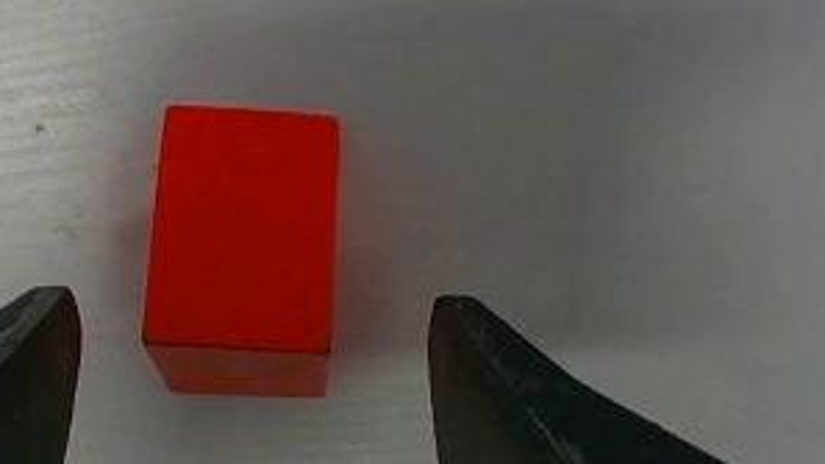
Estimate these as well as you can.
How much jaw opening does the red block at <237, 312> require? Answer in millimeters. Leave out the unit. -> 24
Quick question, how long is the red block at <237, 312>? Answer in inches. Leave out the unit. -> 1.7
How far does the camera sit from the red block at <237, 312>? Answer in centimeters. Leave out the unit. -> 14.1
